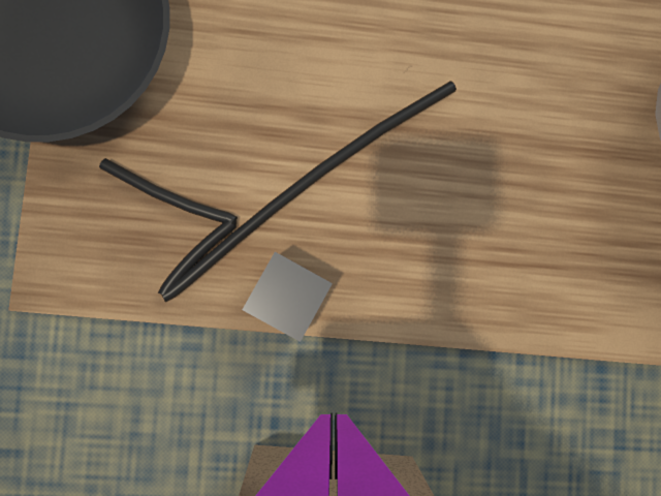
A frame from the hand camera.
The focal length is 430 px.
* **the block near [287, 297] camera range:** 19 centimetres
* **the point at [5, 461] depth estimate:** 21 centimetres
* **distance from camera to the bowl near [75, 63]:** 21 centimetres
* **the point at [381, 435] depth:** 22 centimetres
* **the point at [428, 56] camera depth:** 23 centimetres
